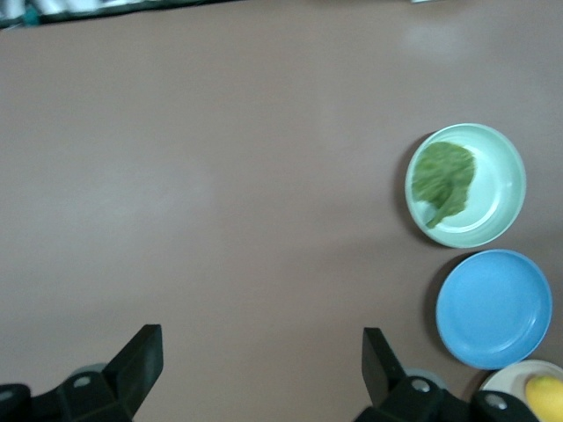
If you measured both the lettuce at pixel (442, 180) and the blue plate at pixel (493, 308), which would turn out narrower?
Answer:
lettuce
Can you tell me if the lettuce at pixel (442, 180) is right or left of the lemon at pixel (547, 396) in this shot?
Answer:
left
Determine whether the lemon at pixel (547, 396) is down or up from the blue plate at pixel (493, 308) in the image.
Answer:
down
